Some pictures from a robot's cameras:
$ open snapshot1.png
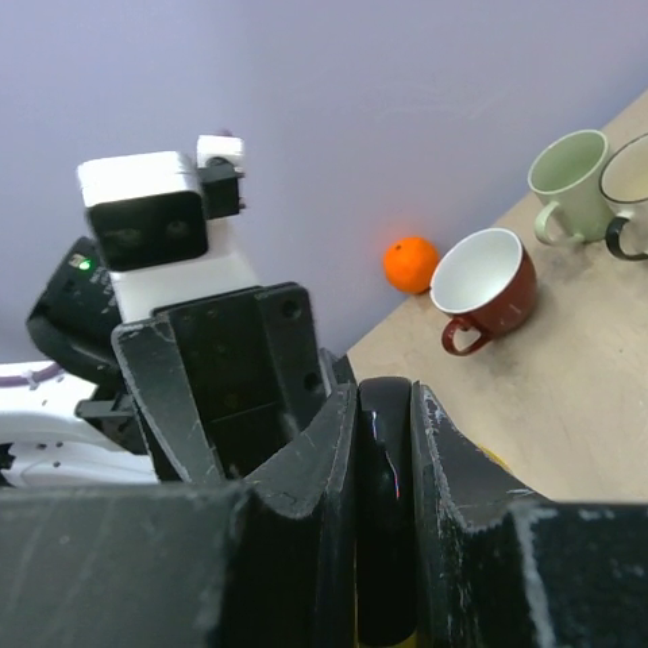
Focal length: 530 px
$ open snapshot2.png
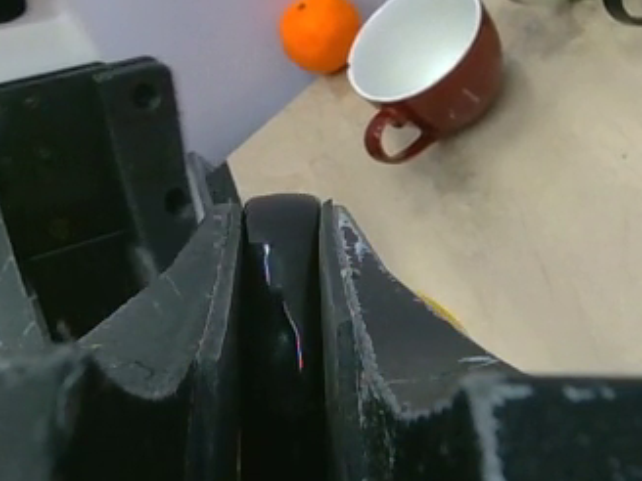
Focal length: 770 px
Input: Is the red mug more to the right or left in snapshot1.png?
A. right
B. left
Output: A.
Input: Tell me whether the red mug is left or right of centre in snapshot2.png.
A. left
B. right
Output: B.
